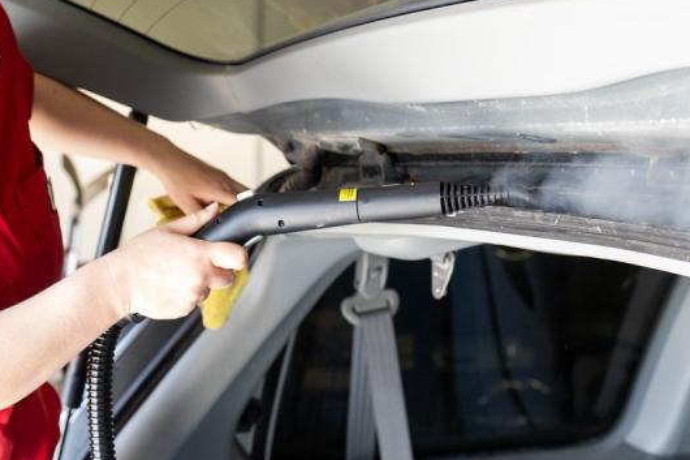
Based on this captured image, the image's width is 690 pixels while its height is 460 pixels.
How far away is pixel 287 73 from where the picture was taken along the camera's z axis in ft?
3.67

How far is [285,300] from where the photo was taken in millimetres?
1664

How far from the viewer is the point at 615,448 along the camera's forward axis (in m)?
2.22

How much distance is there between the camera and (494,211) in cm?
101

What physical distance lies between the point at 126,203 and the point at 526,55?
0.91 metres

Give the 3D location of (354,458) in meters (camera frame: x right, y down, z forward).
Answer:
(0.02, 0.39, 1.85)

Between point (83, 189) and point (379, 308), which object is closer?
point (379, 308)

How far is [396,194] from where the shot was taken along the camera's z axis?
1.03 m

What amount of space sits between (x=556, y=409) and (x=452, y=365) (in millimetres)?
281

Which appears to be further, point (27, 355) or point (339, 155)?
point (339, 155)

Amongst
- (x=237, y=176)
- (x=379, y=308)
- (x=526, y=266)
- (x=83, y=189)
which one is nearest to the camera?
(x=379, y=308)

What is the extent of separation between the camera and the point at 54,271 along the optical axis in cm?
122

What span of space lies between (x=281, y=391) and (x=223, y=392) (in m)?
0.21

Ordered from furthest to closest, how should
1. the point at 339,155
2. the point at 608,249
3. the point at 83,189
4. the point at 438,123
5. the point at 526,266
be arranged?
the point at 83,189, the point at 526,266, the point at 339,155, the point at 438,123, the point at 608,249

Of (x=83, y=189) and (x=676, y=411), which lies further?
(x=83, y=189)

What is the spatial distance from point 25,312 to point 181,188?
41cm

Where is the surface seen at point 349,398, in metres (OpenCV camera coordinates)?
(0.01, 0.29, 1.89)

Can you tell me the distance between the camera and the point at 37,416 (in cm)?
124

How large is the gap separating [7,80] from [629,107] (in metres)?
0.71

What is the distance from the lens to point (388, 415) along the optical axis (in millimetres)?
1679

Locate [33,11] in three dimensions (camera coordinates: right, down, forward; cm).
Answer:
(-36, -25, 123)

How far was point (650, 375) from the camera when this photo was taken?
7.36 feet

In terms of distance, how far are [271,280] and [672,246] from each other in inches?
36.0
